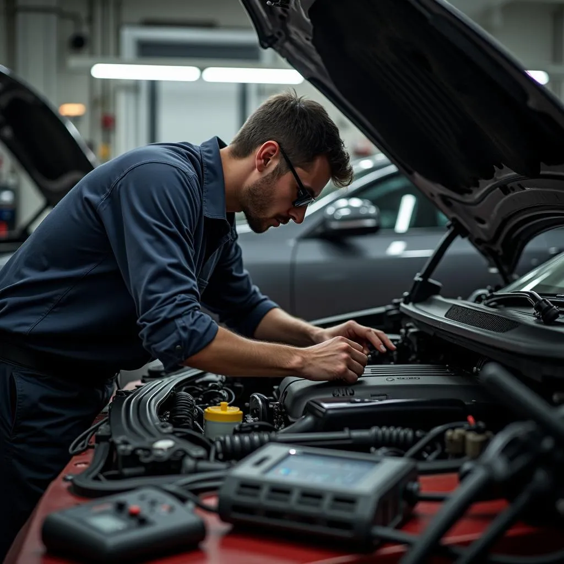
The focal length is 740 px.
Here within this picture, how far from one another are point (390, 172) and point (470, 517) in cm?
341

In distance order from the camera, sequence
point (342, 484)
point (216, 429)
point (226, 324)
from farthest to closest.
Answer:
point (226, 324), point (216, 429), point (342, 484)

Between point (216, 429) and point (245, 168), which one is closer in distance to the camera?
point (216, 429)

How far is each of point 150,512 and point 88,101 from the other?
9.06 metres

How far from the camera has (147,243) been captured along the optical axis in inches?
60.0

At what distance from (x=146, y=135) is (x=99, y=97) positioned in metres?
0.75

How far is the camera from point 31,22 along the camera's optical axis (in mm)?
8828

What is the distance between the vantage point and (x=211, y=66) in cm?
786

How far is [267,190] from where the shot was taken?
6.21 ft

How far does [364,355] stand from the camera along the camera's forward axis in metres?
1.63

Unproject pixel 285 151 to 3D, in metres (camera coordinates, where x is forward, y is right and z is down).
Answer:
(1.85, 0.01, -0.33)

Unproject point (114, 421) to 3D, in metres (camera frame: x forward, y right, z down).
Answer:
(1.44, -0.33, 0.27)

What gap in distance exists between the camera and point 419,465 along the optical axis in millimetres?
1166

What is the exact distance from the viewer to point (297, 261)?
3979 millimetres

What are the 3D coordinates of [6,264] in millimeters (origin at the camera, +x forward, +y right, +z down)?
(1927, -719, -45)

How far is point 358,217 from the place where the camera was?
3957mm

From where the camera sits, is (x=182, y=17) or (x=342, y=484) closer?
(x=342, y=484)

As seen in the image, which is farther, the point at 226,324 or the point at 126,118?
the point at 126,118

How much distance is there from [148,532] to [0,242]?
13.9 ft

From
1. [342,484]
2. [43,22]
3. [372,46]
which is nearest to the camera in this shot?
[342,484]

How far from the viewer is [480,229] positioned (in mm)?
2262

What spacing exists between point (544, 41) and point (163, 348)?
956cm

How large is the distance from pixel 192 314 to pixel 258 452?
45 centimetres
